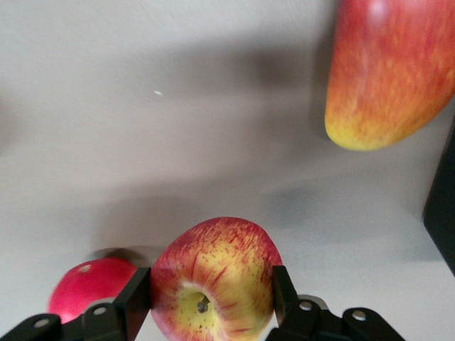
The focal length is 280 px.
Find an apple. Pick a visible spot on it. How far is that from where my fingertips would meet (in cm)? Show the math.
Where the fingertips would meet: pixel (212, 277), depth: about 16.4 cm
Apple: pixel (210, 284), depth: about 12.7 cm
Forward = object depth - fingertip depth = 12.7 - 16.4 = -3.7 cm
Right of the fingertips: about 0.2 cm
Down from the fingertips: about -1.1 cm
Straight-line distance = sqrt(forward^2 + right^2 + down^2) = sqrt((-3.7)^2 + 0.2^2 + (-1.1)^2) = 3.9 cm
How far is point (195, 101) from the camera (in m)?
0.182
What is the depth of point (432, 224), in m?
0.207
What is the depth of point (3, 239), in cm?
26.6
